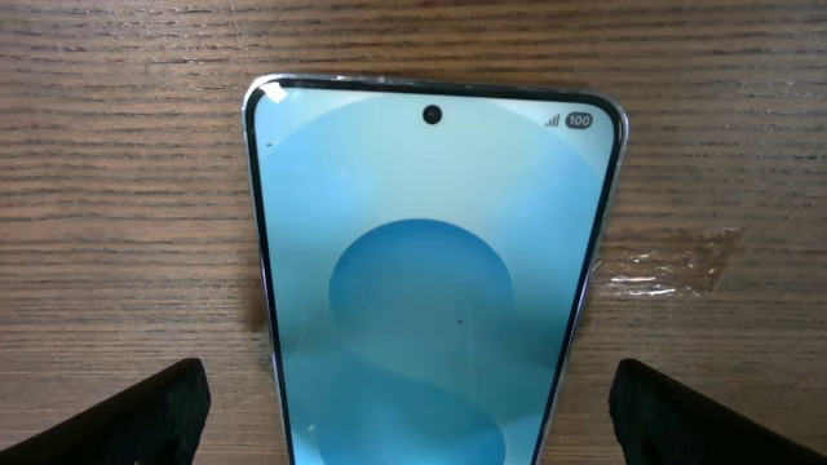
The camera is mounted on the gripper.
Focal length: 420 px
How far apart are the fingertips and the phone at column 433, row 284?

~0.9 inches.

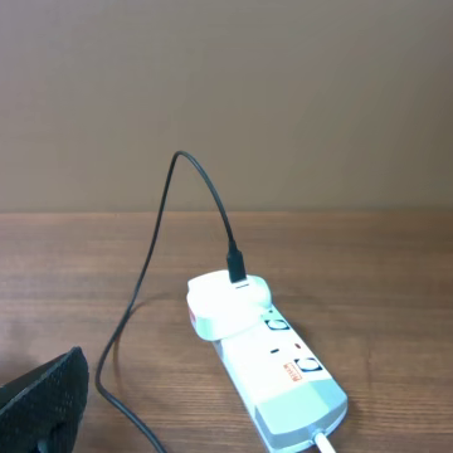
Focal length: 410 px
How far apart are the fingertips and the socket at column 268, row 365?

~9.0 inches.

